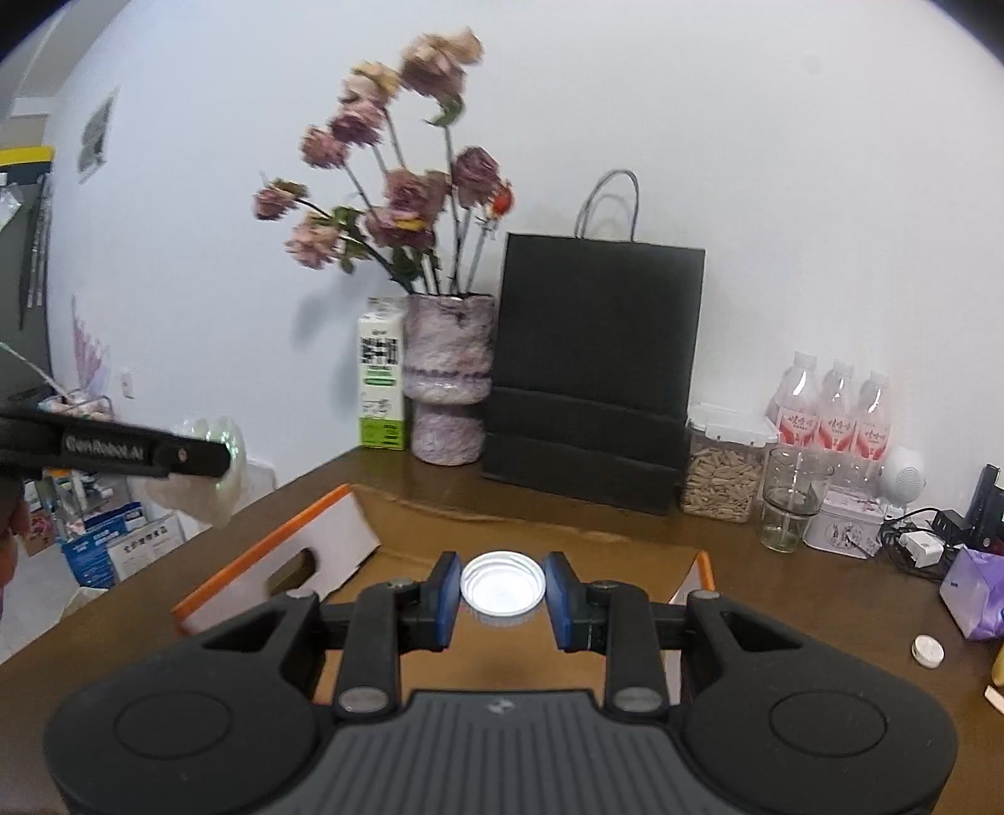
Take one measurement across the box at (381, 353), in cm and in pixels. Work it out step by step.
Physical span ≈ 23.6 cm
Endpoints: (381, 298), (381, 447)
Span in pixels = 447 − 298 = 149 px
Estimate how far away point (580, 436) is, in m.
0.586
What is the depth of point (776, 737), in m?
0.043
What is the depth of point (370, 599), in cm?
9.0
